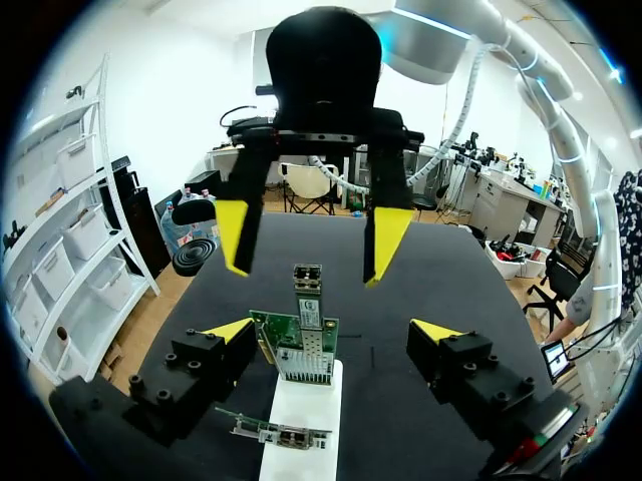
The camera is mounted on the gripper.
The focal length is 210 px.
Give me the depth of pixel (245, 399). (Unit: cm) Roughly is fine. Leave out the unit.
19

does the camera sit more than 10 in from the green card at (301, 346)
Nope.

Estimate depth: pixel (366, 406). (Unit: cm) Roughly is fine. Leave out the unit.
20

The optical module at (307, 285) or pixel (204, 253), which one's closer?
optical module at (307, 285)

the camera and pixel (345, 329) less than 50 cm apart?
Yep.

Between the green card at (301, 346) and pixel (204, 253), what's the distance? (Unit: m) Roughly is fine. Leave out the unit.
1.13

